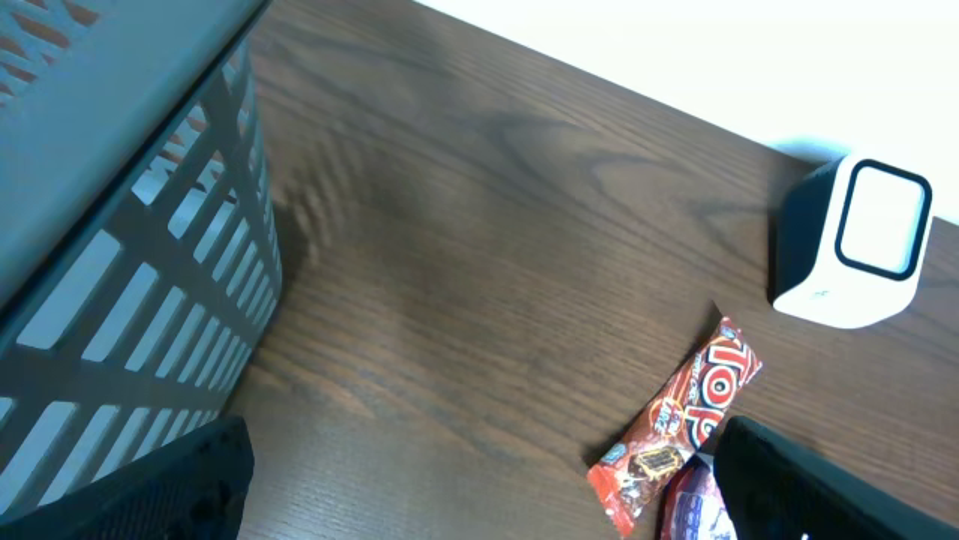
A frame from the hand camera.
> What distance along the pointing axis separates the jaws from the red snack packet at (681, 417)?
19.5cm
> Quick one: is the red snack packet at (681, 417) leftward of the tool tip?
Nope
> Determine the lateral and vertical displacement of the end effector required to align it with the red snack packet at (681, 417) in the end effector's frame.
Right: 14.2cm / down: 17.5cm
